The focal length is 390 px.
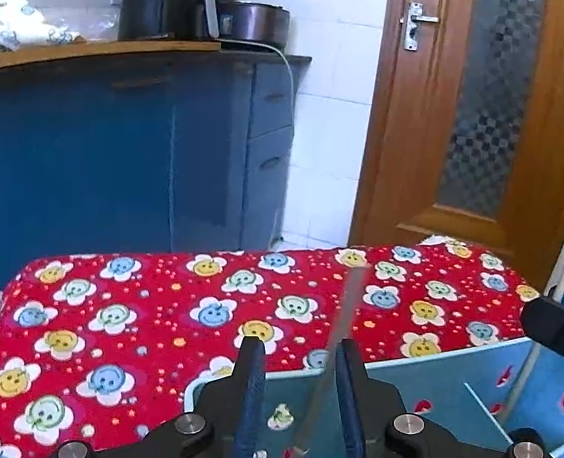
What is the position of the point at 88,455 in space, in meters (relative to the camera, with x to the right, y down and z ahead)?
(-0.042, 0.047, 0.066)

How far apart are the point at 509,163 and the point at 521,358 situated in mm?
1314

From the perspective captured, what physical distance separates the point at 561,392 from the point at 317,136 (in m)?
1.398

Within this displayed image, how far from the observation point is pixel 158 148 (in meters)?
0.769

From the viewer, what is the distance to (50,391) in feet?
0.708

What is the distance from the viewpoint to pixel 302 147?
1.522 meters

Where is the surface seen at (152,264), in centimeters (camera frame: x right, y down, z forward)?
(-13.0, 3.5, 37.7)

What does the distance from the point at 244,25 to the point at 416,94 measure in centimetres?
63.3

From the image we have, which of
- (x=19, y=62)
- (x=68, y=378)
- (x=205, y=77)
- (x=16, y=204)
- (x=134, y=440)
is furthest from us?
(x=205, y=77)

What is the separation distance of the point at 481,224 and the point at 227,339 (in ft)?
4.353

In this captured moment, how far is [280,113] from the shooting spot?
4.336 ft

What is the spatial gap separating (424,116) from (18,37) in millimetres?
1237

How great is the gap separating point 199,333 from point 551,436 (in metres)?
0.259

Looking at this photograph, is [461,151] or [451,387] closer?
[451,387]

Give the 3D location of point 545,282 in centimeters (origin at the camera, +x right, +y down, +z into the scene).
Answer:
(107.2, 21.0, 132.6)

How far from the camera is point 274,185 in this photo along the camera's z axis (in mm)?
1466

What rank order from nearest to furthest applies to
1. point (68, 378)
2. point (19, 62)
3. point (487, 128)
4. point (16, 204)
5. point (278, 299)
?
1. point (68, 378)
2. point (278, 299)
3. point (19, 62)
4. point (16, 204)
5. point (487, 128)

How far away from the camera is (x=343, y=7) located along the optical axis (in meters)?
1.257

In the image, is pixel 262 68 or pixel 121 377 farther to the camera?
pixel 262 68

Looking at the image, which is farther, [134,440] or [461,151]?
[461,151]

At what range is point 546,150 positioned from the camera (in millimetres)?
1160

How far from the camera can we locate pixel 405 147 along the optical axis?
134.5cm

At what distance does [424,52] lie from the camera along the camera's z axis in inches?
46.91
